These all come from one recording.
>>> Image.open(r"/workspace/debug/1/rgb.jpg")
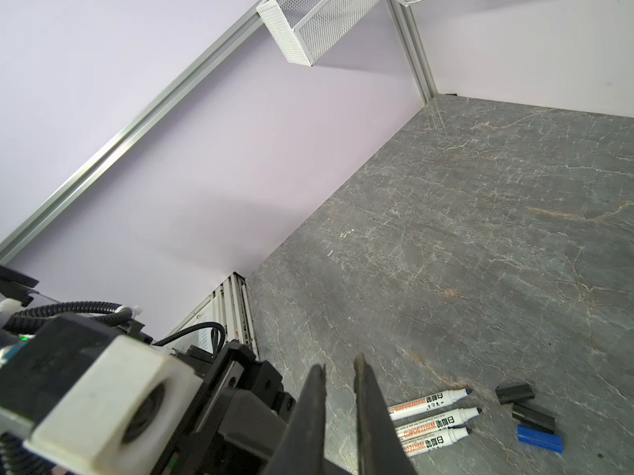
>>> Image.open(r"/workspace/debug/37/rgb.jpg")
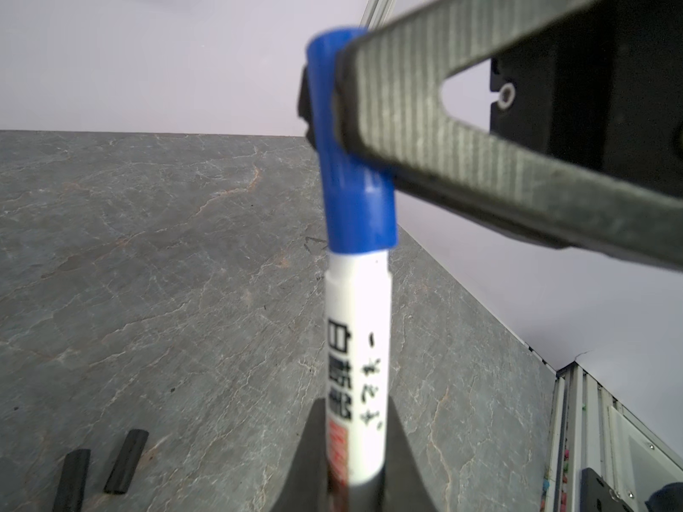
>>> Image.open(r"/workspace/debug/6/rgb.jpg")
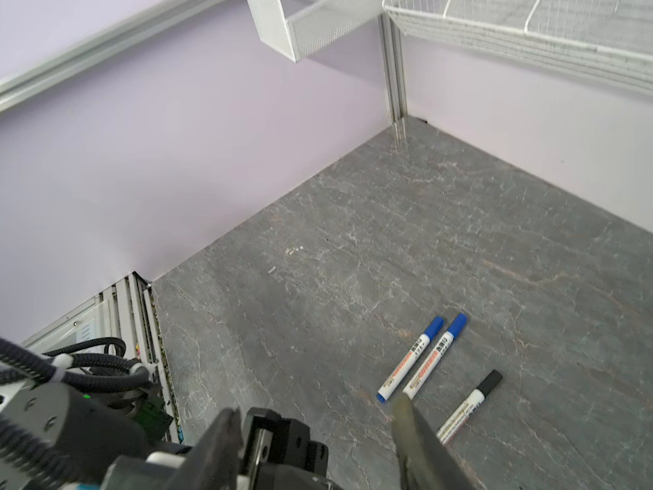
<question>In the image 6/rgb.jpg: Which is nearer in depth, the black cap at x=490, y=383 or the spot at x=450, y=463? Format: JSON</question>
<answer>{"value": "spot at x=450, y=463"}</answer>
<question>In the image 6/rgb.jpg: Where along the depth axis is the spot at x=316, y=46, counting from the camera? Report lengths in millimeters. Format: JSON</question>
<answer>{"value_mm": 520}</answer>
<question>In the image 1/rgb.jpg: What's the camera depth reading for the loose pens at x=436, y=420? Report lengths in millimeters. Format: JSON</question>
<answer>{"value_mm": 302}</answer>
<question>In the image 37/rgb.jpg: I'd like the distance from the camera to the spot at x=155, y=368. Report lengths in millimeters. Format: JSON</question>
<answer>{"value_mm": 253}</answer>
